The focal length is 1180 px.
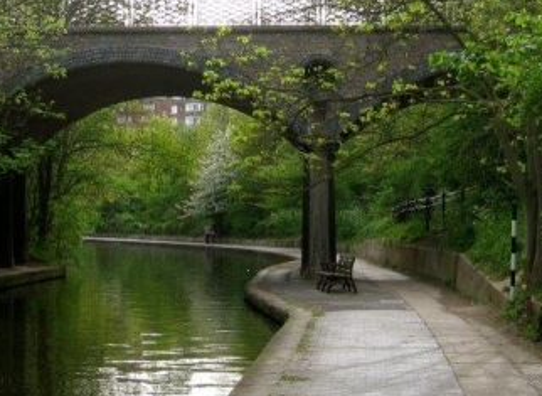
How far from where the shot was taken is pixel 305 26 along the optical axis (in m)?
28.6

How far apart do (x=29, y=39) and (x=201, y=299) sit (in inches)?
294

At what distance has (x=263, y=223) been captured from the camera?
204 ft

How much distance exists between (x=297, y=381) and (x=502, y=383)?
190 centimetres

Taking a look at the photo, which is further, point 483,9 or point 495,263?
point 495,263

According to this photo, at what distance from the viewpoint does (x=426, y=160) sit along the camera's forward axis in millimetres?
28704

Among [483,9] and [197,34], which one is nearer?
[483,9]

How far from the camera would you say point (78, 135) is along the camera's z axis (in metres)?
40.2

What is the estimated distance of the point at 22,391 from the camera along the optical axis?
12.8 m

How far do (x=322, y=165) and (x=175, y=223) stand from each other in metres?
53.4

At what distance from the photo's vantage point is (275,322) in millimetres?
21083

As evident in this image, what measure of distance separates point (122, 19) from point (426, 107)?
9.95m

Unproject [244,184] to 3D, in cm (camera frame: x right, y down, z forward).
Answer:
(-123, -63, 5510)

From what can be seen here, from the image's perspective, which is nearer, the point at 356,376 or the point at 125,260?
the point at 356,376

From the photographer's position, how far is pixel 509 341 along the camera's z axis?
15090 millimetres

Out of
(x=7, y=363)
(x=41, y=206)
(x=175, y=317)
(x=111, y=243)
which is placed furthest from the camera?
(x=111, y=243)

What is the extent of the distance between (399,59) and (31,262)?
50.3 ft

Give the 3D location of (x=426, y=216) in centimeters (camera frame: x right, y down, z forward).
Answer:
(437, 51, 3390)

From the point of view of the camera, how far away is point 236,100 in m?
27.9

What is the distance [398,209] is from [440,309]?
1883 centimetres

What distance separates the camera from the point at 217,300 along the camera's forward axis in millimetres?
26385

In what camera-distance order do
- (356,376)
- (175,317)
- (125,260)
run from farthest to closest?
(125,260), (175,317), (356,376)

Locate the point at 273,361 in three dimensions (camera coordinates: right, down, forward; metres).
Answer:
(0.02, 1.77, 12.92)
